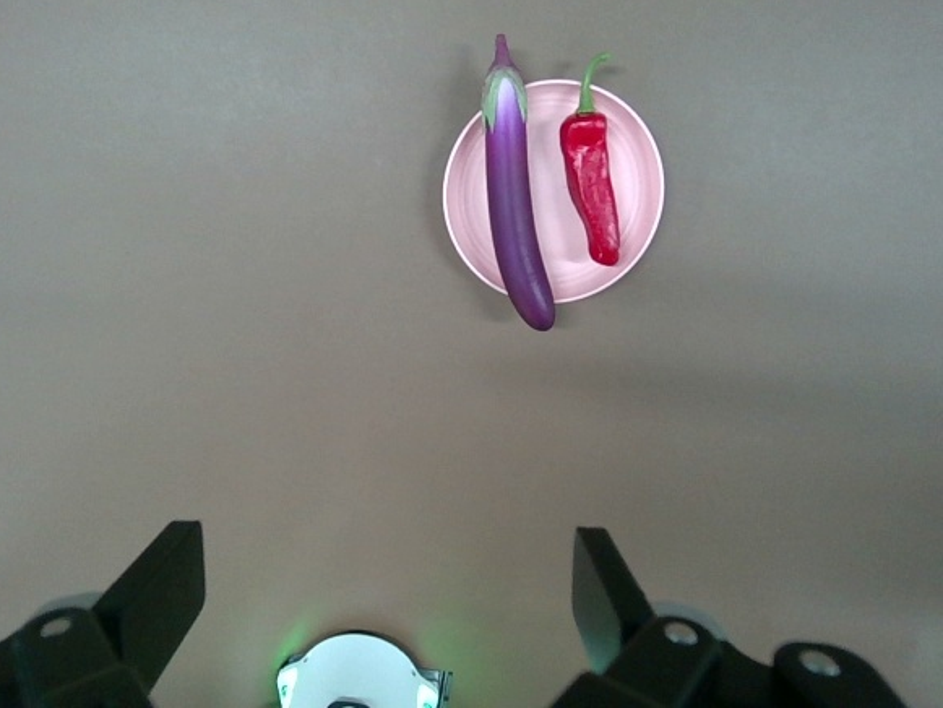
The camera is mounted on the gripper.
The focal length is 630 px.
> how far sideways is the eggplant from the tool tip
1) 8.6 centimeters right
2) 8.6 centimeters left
1) 8.6 centimeters right
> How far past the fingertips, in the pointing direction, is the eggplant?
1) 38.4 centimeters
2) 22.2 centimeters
1) 38.4 centimeters
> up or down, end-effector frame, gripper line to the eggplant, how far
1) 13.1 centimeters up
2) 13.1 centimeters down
1) 13.1 centimeters up
